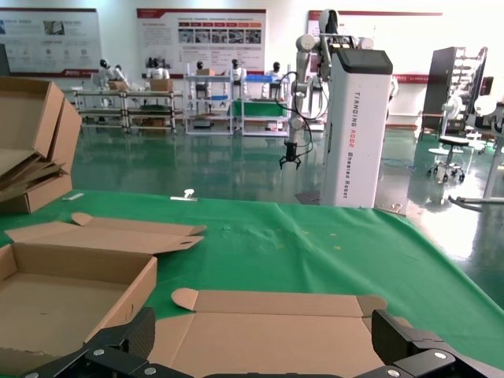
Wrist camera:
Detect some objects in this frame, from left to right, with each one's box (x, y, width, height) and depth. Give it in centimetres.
brown cardboard box: [0, 213, 205, 162]; 48.0 cm
wall poster board: [0, 8, 102, 69]; 574.9 cm
brown cardboard box: [0, 77, 81, 136]; 67.7 cm
brown cardboard box: [108, 81, 20, 10]; 547.7 cm
wall poster board: [137, 9, 129, 68]; 574.5 cm
brown cardboard box: [145, 118, 20, 10]; 576.5 cm
brown cardboard box: [149, 288, 238, 89]; 39.3 cm
brown cardboard box: [150, 79, 23, 13]; 533.8 cm
white metal shelf: [183, 65, 52, 70]; 578.8 cm
wall poster board: [307, 10, 143, 73]; 541.4 cm
black office stool: [428, 136, 41, 46]; 343.6 cm

